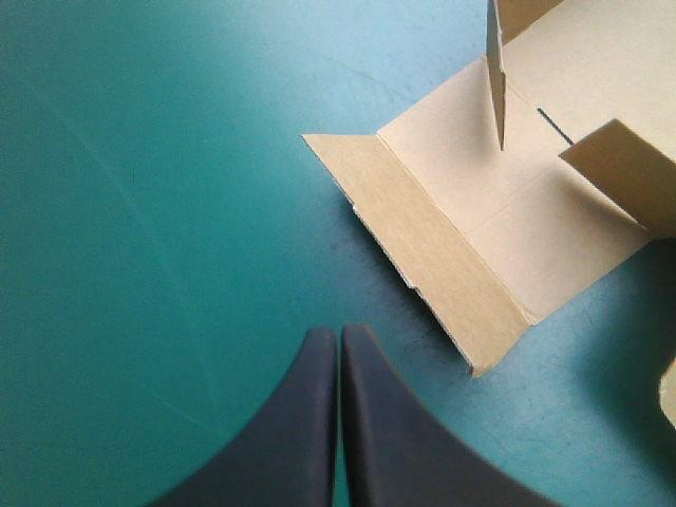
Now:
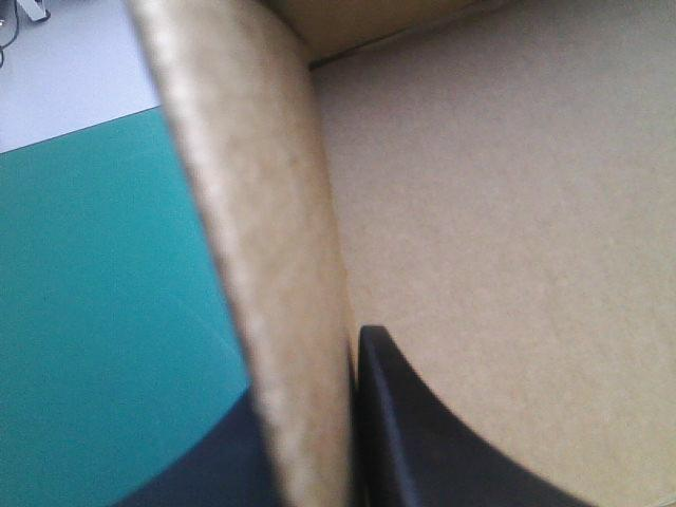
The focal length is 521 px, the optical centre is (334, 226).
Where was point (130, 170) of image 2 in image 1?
out of view
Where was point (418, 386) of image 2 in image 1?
on the gripper
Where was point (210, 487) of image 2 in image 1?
on the gripper
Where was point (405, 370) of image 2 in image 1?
on the gripper
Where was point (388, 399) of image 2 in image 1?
on the gripper
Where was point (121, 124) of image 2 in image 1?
out of view
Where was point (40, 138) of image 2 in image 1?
out of view
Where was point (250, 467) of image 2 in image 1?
on the gripper
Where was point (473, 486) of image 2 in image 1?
on the gripper
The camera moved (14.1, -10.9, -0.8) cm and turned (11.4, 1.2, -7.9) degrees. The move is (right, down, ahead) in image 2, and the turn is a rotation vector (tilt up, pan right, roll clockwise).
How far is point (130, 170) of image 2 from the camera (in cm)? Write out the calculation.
Same point in image 1: out of view, so can't triangulate
Depth ≈ 50.9 cm
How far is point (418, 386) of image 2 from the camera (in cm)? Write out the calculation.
Same point in image 1: it moves with the camera, so can't triangulate
Depth ≈ 8.9 cm
